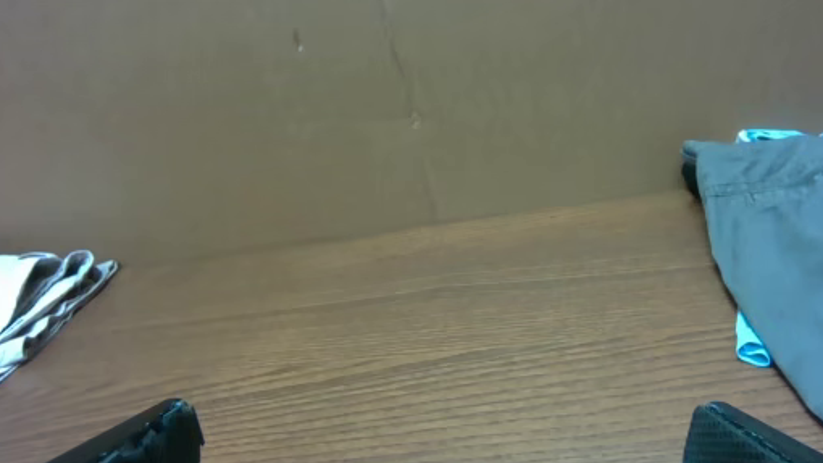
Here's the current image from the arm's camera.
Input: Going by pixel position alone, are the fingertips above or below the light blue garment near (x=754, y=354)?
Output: below
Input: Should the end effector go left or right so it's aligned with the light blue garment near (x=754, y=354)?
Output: right
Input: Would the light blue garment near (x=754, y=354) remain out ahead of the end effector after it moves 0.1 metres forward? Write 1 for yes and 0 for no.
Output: 1
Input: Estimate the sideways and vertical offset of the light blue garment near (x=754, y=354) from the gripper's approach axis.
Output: right by 0.204 metres, down by 0.141 metres
